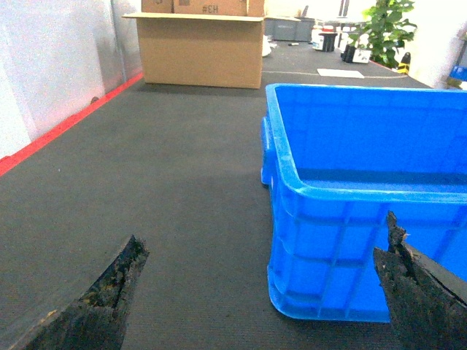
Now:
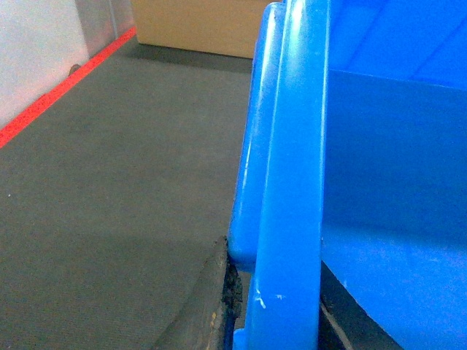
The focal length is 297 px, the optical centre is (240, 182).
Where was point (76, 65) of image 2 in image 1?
[95, 97]
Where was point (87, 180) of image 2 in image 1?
[121, 158]
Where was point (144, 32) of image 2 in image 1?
[152, 71]
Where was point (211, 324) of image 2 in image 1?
on the gripper
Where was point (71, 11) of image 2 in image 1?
[94, 57]
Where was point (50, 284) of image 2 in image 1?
[108, 210]
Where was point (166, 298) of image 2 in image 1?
[200, 213]
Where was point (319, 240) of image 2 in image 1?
moved
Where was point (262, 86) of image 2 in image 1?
moved
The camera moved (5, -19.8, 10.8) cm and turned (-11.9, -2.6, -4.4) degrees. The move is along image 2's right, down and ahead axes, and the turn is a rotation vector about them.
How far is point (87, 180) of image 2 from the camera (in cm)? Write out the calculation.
Match in image 1: (121, 158)
Lens distortion: small
With the camera's turn undone = (121, 158) rotated by (11.9, 2.6, 4.4) degrees = (136, 86)
Parallax in y = 86 - 180 = -94 px
Pixels from centre = 86 - 182 = -96 px
Depth = (focal length · move down - pixels from centre · move ahead) / parallax = (297 · (-19.8) - (-96) · 10.8) / (-94) = (-5880.6 - (-1036.8)) / (-94) = -4843.8 / (-94) = 51.5 cm
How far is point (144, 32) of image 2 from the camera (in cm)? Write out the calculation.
Match in image 1: (152, 71)
Lens distortion: small
With the camera's turn undone = (152, 71) rotated by (11.9, 2.6, 4.4) degrees = (170, -11)
Parallax in y = -11 - 32 = -43 px
Pixels from centre = -11 - 182 = -193 px
Depth = (focal length · move down - pixels from centre · move ahead) / parallax = (297 · (-19.8) - (-193) · 10.8) / (-43) = (-5880.6 - (-2084.4)) / (-43) = -3796.2 / (-43) = 88.3 cm
